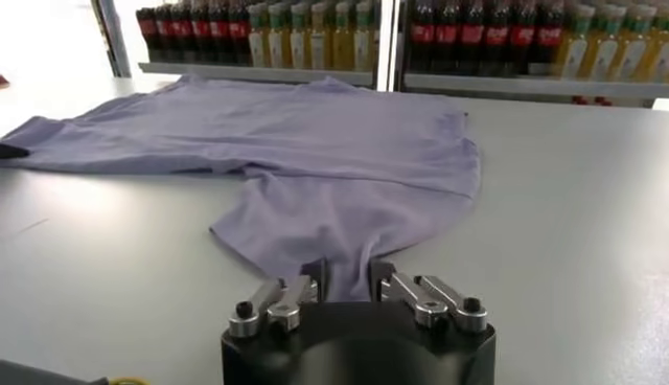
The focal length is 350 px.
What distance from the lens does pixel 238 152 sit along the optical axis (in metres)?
0.403

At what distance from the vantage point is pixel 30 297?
231mm

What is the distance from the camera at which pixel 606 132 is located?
469 mm

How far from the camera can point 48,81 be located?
2.379ft

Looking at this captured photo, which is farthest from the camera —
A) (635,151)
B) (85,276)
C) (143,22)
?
(143,22)

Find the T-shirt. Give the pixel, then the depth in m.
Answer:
[315, 146], 0.427 m

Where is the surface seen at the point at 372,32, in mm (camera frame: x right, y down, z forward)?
(107, -513, 1084)

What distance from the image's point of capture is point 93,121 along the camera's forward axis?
1.696ft

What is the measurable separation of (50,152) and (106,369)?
356 millimetres

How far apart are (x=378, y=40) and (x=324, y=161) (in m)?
0.717

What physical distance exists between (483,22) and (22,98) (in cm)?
112.3

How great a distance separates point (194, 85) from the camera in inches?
26.67

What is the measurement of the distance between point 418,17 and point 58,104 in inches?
36.26

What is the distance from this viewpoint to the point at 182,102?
0.594 meters

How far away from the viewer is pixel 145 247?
27.6 centimetres

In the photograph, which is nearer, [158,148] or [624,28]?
[158,148]

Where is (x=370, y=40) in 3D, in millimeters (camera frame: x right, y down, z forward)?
(101, -493, 1091)

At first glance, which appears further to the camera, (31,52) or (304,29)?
(31,52)
